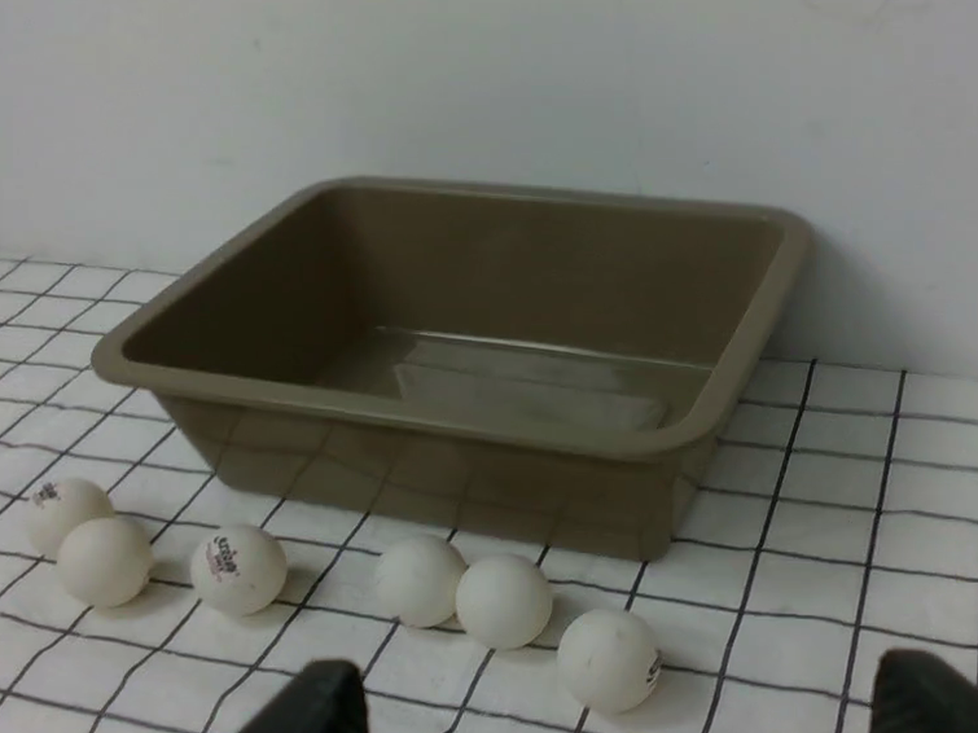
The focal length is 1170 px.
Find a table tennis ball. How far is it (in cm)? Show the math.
Pixel: (237, 567)
Endpoints: (200, 545), (276, 595)
Span in pixels = √((276 − 200)² + (595 − 545)²) = 91 px
True span ≈ 3.5 cm
Distance = focal length × true span / span in pixels = 1170 × 3.5 / 91 = 45.0 cm
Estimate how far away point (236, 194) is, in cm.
67.1
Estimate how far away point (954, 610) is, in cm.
43.1
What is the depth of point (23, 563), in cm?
47.9
